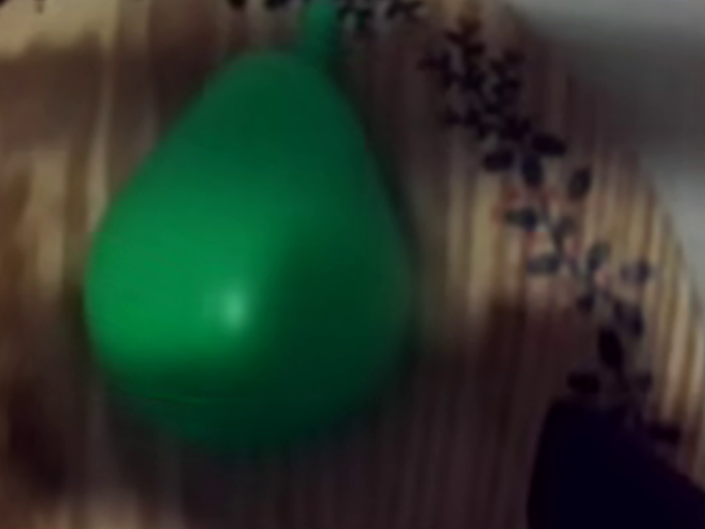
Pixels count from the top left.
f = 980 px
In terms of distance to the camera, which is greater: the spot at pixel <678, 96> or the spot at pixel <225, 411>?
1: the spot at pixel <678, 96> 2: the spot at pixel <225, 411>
1
